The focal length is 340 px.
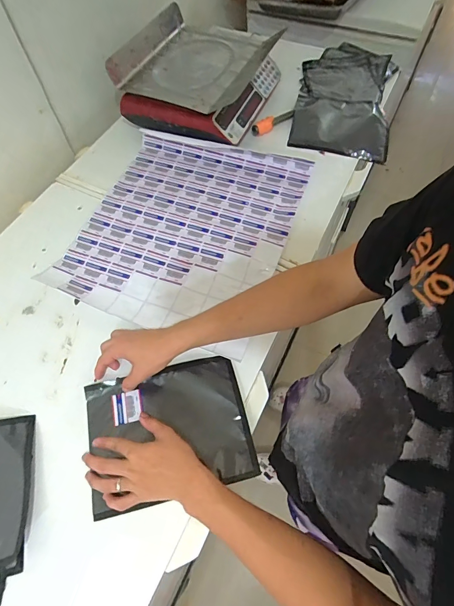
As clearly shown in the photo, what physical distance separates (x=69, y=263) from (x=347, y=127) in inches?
29.32

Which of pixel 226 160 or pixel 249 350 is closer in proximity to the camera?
pixel 249 350

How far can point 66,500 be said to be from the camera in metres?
0.501

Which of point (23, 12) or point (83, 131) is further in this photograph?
point (83, 131)

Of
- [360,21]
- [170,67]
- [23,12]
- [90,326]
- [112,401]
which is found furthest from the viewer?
[360,21]

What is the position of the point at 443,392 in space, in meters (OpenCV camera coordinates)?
(0.155, 0.064, 0.240)

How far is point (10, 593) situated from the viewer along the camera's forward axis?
0.455 meters

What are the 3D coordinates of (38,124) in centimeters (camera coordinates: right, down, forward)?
(-44.4, -42.1, 79.2)

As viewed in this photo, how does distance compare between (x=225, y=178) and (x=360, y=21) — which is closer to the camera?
(x=225, y=178)

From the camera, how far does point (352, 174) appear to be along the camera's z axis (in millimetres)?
806

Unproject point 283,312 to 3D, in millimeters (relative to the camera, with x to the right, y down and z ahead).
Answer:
(82, 14, 488)

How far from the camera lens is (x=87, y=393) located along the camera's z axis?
568mm

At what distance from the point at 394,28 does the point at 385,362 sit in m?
1.211

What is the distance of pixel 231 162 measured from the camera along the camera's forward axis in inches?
32.31

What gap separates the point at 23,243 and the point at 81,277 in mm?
177

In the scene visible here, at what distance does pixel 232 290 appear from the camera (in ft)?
2.179

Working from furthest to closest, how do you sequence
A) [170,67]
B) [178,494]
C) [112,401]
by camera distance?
[170,67] → [112,401] → [178,494]

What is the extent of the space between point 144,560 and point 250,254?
538 mm

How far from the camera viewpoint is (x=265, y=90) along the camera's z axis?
877 mm

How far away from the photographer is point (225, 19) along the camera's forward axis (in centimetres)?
121.6

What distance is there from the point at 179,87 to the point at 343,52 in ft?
1.760

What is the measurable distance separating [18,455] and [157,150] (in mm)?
717

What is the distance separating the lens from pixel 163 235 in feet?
2.404
